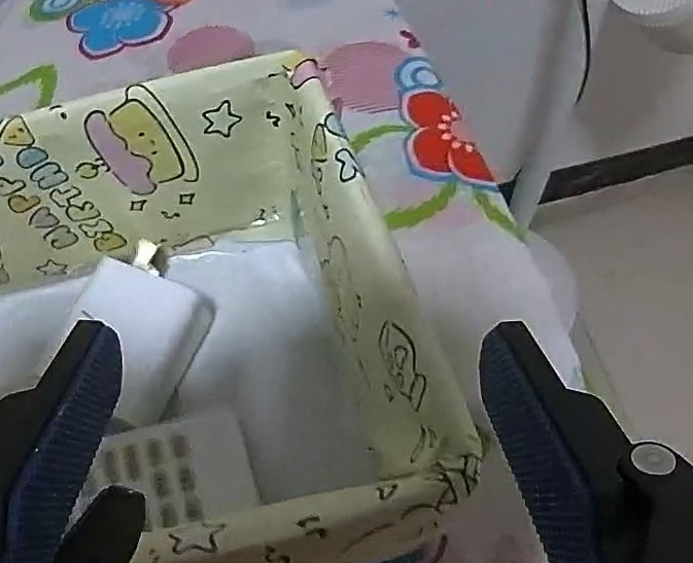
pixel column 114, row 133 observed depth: 0.20 m
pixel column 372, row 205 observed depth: 0.17 m
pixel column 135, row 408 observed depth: 0.21 m
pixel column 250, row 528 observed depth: 0.13 m
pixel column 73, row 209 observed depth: 0.22 m
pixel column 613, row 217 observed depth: 1.19 m
